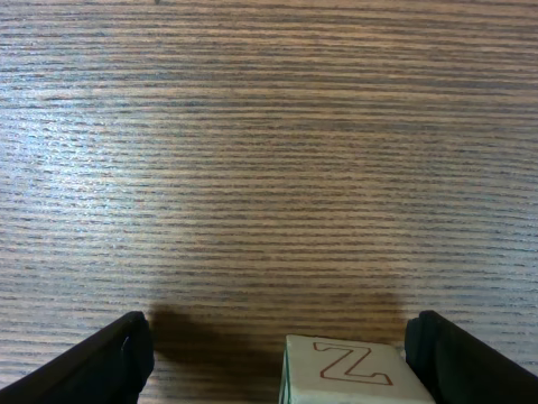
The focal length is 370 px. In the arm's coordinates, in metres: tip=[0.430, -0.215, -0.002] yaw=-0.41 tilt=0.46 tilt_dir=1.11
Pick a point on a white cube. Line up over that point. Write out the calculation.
White cube: at (340, 372)
Going straight down, the gripper lands at: (281, 331)
Offset right in the image ≈ 0.013 m
Offset up in the image ≈ -0.004 m
Image right, in the arm's axes = (cos(yaw), sin(yaw)) = (cos(-0.41), sin(-0.41)) = (0.917, -0.399)
Image up, in the arm's axes = (-sin(yaw), cos(yaw)) = (0.399, 0.917)
Move = offset right * image right + offset up * image up = 0.013 * (0.917, -0.399) + (-0.004) * (0.399, 0.917) = (0.010, -0.009) m
Target = tip + move = (0.430, -0.215) + (0.010, -0.009) = (0.440, -0.224) m
Distance to move = sqrt(0.010^2 + (-0.009)^2) = 0.013 m
Lined up before moving (within 0.02 m)? 0.013 < 0.02, so yes
